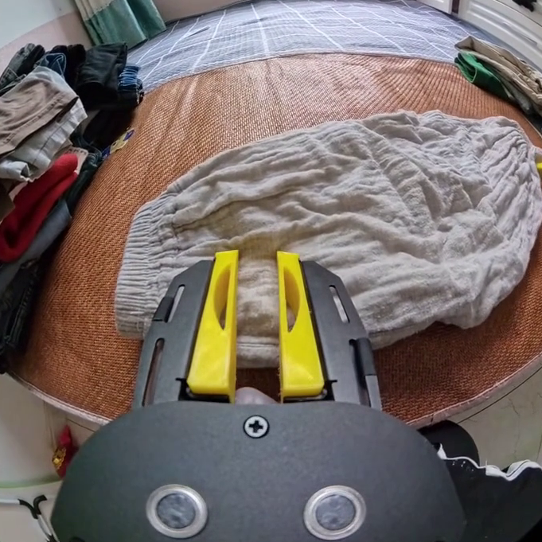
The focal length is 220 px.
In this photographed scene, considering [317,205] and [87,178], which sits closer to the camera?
[317,205]

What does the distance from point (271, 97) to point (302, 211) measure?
2.237 ft

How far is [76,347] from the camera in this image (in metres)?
0.47

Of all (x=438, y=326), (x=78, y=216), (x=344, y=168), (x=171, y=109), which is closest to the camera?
(x=438, y=326)

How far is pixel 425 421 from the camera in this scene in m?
0.36

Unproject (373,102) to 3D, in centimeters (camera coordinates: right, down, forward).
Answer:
(42.5, -66.5, 68.6)

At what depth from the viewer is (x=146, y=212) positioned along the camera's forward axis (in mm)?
481

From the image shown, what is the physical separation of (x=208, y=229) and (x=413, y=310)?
1.388ft

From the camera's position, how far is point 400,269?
0.37m

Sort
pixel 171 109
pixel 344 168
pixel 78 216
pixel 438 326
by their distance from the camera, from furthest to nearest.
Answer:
1. pixel 171 109
2. pixel 78 216
3. pixel 344 168
4. pixel 438 326

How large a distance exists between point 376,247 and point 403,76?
113.3 cm

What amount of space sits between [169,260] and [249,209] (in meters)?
0.20

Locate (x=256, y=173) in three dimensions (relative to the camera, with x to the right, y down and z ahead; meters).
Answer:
(-0.031, -0.219, 0.476)

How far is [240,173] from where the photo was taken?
1.554 feet

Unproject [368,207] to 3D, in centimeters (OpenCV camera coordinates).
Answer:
(20.6, -13.0, 43.3)

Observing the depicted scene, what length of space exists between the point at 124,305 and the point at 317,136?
0.59 meters

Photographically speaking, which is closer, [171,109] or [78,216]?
[78,216]

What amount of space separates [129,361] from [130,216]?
0.40 meters

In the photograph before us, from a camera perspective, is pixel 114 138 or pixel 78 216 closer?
pixel 78 216

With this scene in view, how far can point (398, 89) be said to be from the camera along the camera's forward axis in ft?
2.35

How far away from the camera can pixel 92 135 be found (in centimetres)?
74.4

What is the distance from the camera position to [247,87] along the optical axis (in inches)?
32.38

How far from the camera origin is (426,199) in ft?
1.37
